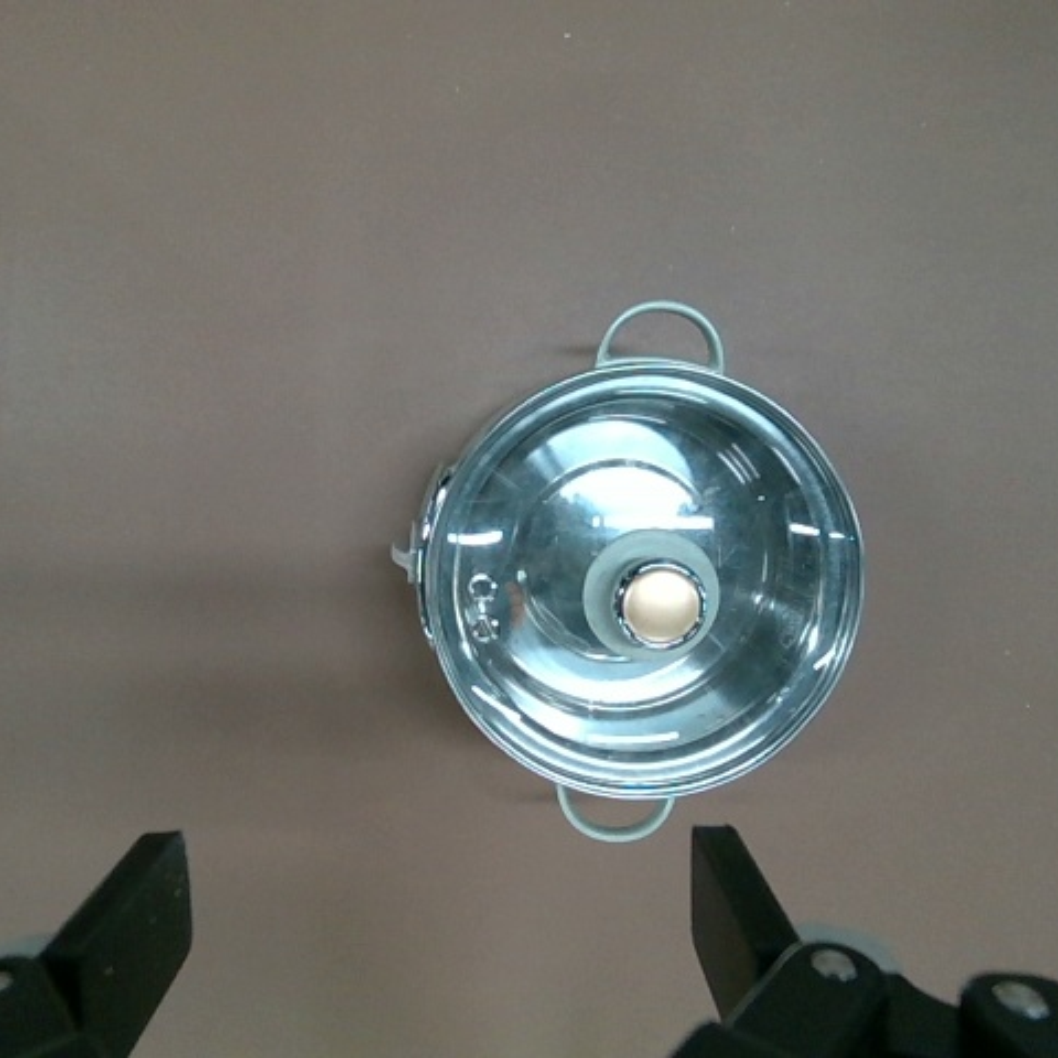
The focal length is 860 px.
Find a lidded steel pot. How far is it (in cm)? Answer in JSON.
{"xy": [642, 585], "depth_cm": 42.9}
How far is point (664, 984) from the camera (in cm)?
63.1
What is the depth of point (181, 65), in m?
0.57
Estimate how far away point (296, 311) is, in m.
0.58
